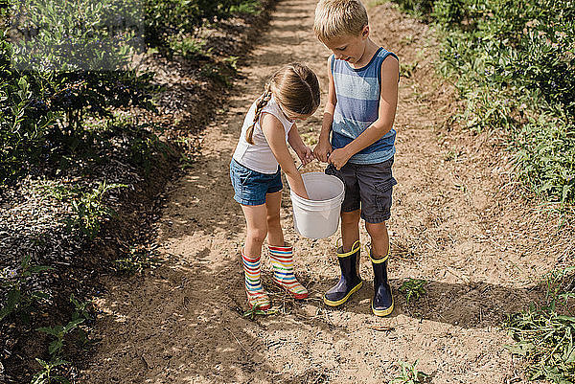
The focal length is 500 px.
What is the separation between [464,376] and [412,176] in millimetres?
2060

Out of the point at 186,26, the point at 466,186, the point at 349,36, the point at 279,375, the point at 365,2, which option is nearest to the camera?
the point at 349,36

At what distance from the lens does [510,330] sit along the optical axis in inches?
111

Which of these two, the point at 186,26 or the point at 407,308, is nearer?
the point at 407,308

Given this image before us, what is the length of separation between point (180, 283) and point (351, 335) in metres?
1.15

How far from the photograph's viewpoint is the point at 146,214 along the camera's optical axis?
12.8 feet

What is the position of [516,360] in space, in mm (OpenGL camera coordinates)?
(1217, -898, -2686)

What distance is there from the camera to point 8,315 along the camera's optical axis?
2.78m

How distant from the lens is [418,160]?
4602mm

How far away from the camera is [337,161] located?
99.0 inches

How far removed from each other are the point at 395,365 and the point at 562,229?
1.73 m

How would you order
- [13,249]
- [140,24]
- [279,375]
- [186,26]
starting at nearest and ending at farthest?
[279,375] → [13,249] → [140,24] → [186,26]

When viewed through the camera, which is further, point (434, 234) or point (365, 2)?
point (365, 2)

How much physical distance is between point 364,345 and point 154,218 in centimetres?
191

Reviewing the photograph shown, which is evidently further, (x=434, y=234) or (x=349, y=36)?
(x=434, y=234)

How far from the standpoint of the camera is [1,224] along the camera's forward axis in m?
3.37

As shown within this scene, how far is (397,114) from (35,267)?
383 centimetres

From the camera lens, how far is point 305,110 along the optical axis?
94.3 inches

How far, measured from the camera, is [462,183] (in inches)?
167

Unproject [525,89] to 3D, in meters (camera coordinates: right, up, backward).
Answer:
(2.14, 0.92, -4.54)

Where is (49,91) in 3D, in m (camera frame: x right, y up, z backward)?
(-1.69, 0.71, -3.57)

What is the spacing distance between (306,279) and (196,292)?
71 cm

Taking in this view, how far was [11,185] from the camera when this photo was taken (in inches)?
128
